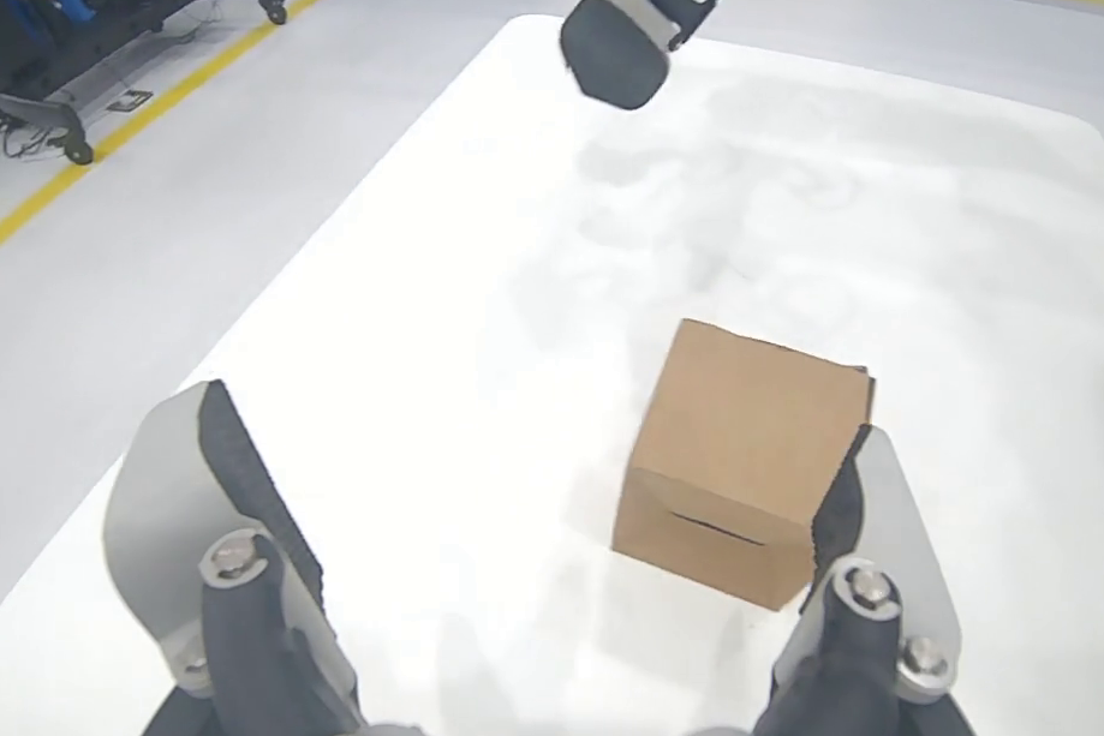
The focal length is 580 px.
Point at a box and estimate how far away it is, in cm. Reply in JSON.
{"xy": [751, 428], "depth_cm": 21.6}
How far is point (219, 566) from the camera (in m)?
0.08
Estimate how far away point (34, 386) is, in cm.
113.5
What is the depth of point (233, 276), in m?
1.30
